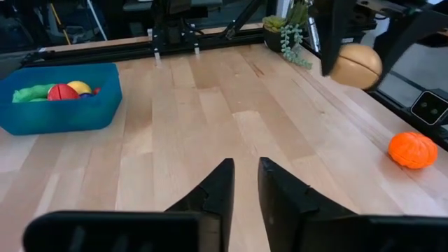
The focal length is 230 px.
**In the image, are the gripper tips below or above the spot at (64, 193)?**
above

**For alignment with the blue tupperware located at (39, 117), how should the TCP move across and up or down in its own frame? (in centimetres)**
left: 30.6 centimetres / down: 5.0 centimetres

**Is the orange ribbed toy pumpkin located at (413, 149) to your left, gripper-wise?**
no

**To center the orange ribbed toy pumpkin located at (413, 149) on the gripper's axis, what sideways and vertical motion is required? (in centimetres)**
right: 23.3 centimetres / down: 7.0 centimetres

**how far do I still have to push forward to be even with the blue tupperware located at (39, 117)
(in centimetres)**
roughly 24.1 centimetres

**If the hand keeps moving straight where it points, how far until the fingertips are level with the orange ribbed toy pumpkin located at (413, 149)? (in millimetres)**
roughly 169 millimetres

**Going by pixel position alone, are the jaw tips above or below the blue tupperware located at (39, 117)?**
below

